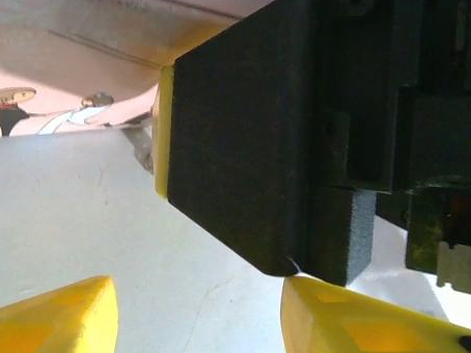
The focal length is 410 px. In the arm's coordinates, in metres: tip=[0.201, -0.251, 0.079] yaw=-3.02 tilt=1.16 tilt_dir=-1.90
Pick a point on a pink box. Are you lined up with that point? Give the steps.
Pink box: pixel (17, 32)
Spot straight below the gripper: (60, 321)
Offset right in the image: about -0.054 m
Offset up in the image: about 0.045 m
Image right, in the arm's axes = (cos(yaw), sin(yaw)) = (cos(-3.02), sin(-3.02)) = (-0.993, -0.121)
Image up, in the arm's axes = (-sin(yaw), cos(yaw)) = (0.121, -0.993)
Move = offset right * image right + offset up * image up = -0.054 * (-0.993, -0.121) + 0.045 * (0.121, -0.993) = (0.059, -0.038) m
New position = tip + move = (0.201, -0.251) + (0.059, -0.038) = (0.260, -0.289) m
Length of the move = sqrt(0.059^2 + (-0.038)^2) = 0.070 m
Lined up (within 0.02 m)? 0.070 >= 0.02, so no
